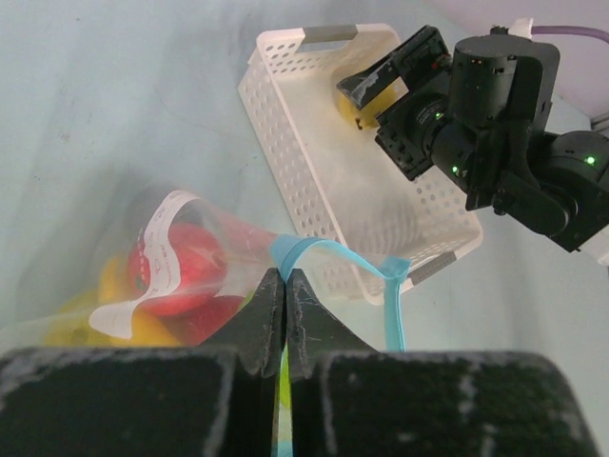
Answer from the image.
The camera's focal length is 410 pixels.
Query: Quick one: depth of the surface at column 284, row 294 (cm)?
Result: 12.1
Query: How much distance separates the camera from the surface at column 590, row 48 (cm)?
Result: 76.0
Query: Which object has the greater depth, the surface at column 200, row 68 or the surface at column 562, row 228?
Result: surface at column 200, row 68
Query: The surface at column 247, row 320 or the surface at column 435, row 194: which one is nearer the camera?
Result: surface at column 247, row 320
